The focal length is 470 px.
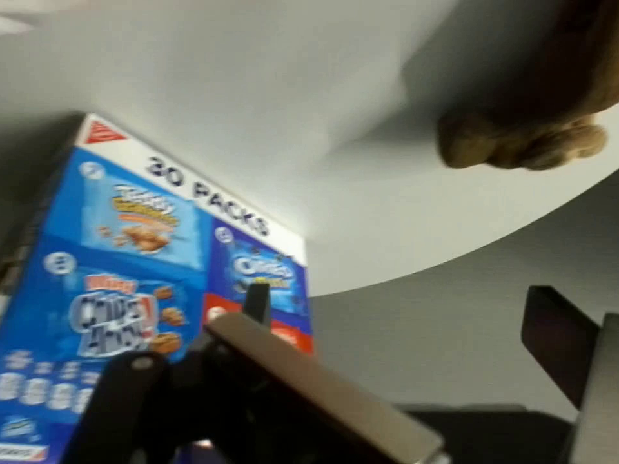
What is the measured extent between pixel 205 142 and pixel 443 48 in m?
0.201

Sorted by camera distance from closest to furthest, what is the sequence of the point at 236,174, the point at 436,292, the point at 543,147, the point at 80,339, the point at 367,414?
the point at 367,414 → the point at 80,339 → the point at 543,147 → the point at 236,174 → the point at 436,292

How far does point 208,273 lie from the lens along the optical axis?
368 millimetres

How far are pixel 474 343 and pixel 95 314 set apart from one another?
0.696 meters

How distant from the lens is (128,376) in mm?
99

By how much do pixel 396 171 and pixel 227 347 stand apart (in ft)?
1.111

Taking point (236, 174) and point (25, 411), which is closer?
point (25, 411)

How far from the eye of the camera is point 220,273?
1.238 ft

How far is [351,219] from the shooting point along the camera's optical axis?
472mm

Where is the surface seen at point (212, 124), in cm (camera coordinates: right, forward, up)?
(-7.9, 38.5, 8.8)

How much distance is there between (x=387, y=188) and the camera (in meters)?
0.439

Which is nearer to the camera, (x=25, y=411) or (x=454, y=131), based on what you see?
(x=25, y=411)

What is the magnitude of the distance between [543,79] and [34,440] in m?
0.368

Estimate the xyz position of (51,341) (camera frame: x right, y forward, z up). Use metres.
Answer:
(-0.147, 0.270, -0.062)

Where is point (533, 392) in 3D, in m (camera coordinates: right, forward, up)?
(0.358, 0.756, -0.257)

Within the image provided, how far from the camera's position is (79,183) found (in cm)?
32.9

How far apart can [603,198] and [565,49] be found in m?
0.690

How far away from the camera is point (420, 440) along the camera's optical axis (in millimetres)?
73

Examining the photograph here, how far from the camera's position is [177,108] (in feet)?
1.224

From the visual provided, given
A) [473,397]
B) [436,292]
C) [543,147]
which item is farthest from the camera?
[436,292]

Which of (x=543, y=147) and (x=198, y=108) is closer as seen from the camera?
(x=543, y=147)

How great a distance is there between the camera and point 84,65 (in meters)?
0.344

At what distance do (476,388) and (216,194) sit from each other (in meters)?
0.592
